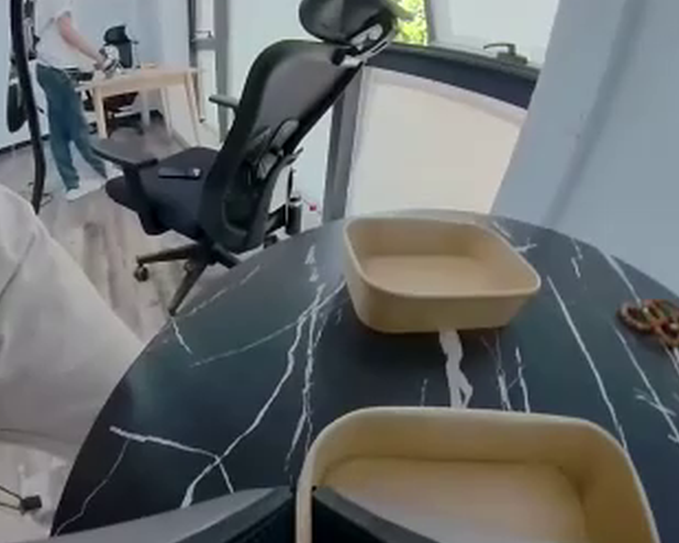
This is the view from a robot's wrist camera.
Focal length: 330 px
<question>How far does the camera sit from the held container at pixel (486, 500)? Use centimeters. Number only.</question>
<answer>14</answer>
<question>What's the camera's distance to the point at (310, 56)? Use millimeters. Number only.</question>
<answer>665</answer>
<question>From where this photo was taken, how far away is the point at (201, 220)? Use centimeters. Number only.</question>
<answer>93</answer>
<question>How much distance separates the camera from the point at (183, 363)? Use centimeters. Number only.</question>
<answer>21</answer>
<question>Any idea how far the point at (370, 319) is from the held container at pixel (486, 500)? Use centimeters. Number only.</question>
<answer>15</answer>
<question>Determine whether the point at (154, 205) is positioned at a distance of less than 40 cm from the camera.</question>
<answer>No.</answer>
